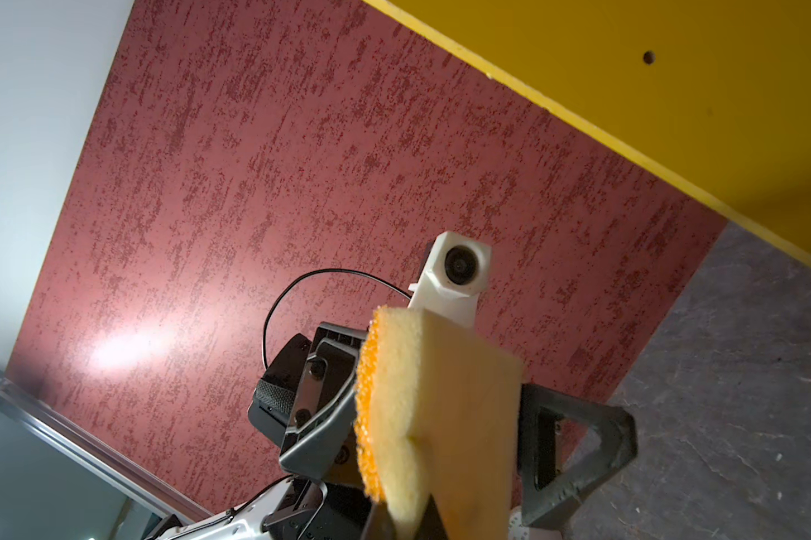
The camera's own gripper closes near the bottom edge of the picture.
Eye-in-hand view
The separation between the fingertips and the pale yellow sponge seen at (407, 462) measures 0.02 m.
